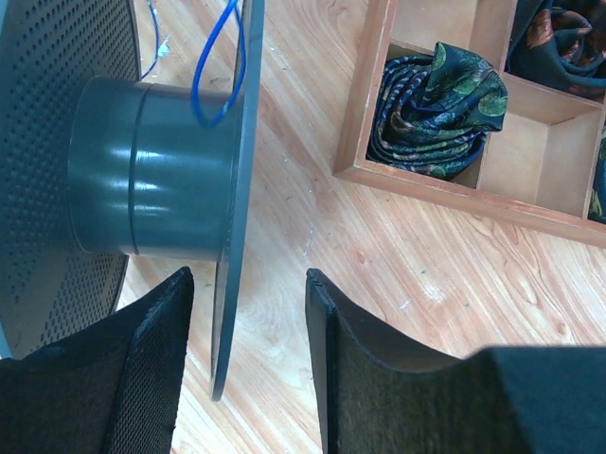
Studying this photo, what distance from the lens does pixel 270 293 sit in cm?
30.1

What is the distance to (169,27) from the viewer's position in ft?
0.945

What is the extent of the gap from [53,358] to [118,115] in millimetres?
113

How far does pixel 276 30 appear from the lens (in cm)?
30.6

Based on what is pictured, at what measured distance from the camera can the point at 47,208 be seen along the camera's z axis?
12.8 centimetres

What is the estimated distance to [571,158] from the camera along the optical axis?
32.5cm

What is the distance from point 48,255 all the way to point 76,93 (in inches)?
2.40

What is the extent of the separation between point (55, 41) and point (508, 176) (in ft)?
1.084

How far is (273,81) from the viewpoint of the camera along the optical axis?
304mm

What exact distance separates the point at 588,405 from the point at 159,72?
30.9 cm

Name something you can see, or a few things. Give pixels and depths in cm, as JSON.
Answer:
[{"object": "spool", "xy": [144, 180], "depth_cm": 15.3}]

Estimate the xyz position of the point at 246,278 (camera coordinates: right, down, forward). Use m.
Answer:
(-0.042, 0.038, 0.297)

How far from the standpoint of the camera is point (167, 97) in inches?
6.44

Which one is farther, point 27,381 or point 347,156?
point 347,156

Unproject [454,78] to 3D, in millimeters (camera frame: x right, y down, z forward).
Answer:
(96, -95, 269)

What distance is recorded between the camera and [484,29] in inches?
12.62

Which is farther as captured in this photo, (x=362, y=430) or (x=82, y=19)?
(x=82, y=19)

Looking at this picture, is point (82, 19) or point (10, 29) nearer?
point (10, 29)
